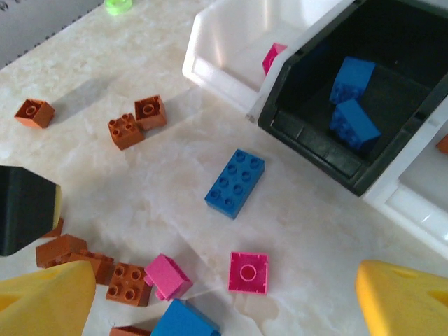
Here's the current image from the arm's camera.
If some code reports x(the orange-brown brick located at (x=128, y=288)) < x(the small pink studded plastic brick located at (x=249, y=271)) for this photo, which way across the image, left or right, does its x-axis run?
Answer: right
To keep clear of the orange-brown brick located at (x=128, y=288), which way should the gripper head, right or left, from the camera's view?
Answer: right
If you convert top-origin pixel y to y-up coordinates using y' = height - y, which has the larger y', the blue brick located at (x=229, y=192) or the small pink studded plastic brick located at (x=249, y=271)?
Answer: the blue brick
